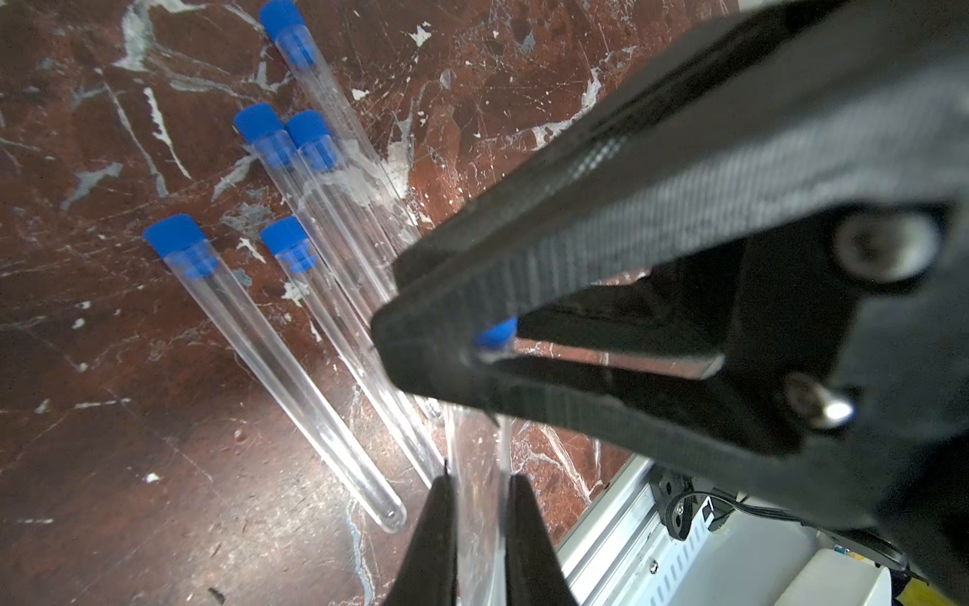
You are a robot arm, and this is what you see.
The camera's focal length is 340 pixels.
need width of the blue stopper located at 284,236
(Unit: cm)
1.4 cm
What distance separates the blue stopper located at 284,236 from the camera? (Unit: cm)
13.9 cm
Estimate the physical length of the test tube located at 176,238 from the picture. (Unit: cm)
16.4 cm
